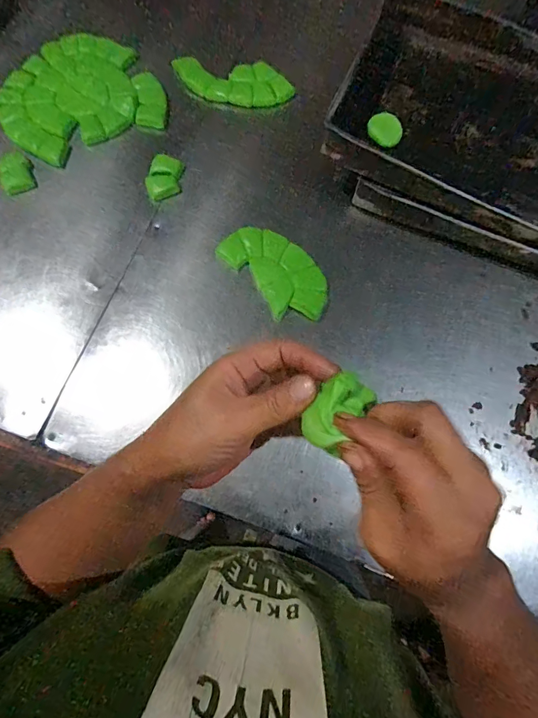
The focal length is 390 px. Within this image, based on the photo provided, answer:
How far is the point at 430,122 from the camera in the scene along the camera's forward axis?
27.83 inches

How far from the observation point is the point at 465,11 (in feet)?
2.409

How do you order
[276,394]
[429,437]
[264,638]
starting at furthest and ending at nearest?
[264,638] > [276,394] > [429,437]

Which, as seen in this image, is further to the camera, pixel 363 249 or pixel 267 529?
pixel 363 249

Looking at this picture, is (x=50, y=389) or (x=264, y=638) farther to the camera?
(x=50, y=389)

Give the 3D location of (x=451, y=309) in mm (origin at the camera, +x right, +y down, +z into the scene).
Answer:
(318, -86, 686)

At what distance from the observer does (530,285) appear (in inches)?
26.72

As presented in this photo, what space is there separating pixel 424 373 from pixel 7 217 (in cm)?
76.4

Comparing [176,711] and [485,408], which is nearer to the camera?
[176,711]

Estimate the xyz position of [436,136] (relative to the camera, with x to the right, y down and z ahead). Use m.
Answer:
(0.297, -0.394, 0.699)

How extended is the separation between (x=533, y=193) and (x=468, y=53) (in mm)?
304

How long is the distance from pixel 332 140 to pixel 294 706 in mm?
703

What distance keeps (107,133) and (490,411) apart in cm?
82.7

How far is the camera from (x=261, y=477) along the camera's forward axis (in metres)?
0.588

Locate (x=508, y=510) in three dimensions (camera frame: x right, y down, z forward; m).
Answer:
(0.354, 0.223, 0.582)

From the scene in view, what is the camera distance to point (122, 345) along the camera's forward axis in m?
0.637

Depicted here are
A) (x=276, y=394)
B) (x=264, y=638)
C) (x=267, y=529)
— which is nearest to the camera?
(x=276, y=394)

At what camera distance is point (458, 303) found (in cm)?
68.7

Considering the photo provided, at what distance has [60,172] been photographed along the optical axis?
0.724 m

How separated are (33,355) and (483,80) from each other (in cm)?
94.0

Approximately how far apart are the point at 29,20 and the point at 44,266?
64.7cm

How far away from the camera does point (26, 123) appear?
2.395 feet

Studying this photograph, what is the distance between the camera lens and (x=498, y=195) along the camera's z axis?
0.669 m
